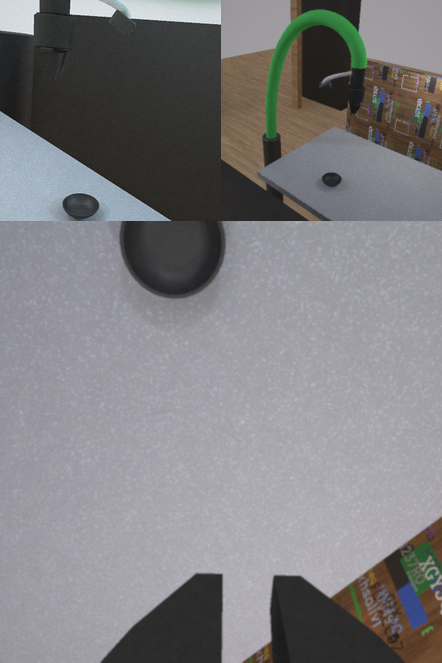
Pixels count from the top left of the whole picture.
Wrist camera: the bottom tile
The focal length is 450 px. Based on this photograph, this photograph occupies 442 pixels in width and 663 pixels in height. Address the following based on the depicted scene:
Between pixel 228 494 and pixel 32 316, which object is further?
pixel 228 494

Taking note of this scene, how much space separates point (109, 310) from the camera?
0.380 metres

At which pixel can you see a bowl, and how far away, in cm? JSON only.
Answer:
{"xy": [173, 255], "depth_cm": 35.5}

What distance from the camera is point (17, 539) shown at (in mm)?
507

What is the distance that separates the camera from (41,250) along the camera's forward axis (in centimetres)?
35.9

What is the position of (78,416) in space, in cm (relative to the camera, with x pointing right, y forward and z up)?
(-13.8, 43.0, 2.5)

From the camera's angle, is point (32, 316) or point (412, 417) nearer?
point (32, 316)

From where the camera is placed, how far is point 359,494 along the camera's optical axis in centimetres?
46.7

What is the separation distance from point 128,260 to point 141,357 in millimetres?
87

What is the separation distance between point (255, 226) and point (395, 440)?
236mm

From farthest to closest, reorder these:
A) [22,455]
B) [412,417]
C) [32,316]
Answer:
[22,455], [412,417], [32,316]

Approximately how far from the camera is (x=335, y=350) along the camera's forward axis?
39.4 centimetres

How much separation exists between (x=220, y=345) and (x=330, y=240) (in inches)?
4.76

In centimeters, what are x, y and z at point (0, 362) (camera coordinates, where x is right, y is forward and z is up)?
(-20.2, 40.5, 7.3)

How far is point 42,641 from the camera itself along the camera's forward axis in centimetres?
59.2

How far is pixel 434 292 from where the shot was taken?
0.369 meters

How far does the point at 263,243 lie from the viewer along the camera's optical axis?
1.158 feet

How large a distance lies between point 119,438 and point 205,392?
0.099 m
